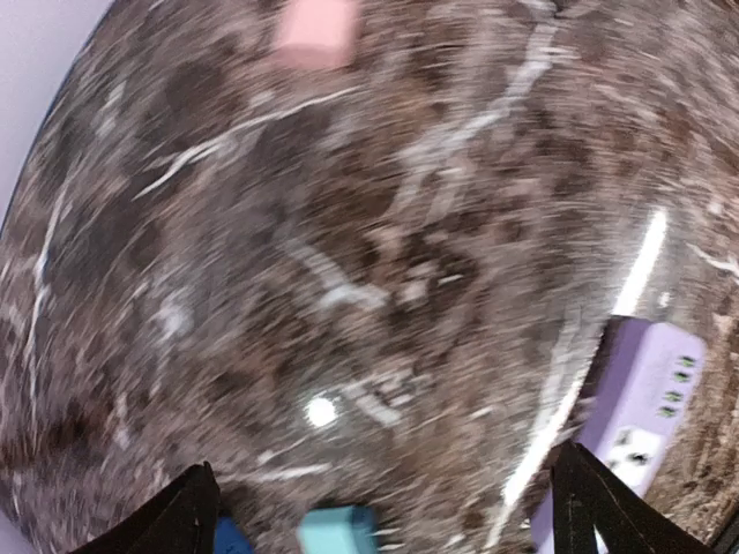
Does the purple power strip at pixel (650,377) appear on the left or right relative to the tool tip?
Right, that's it.
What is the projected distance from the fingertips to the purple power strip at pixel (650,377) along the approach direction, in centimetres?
It's 7.6 cm.
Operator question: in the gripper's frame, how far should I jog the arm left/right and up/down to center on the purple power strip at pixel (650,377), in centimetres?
You'd move 15.8 cm to the right and 3.4 cm down.
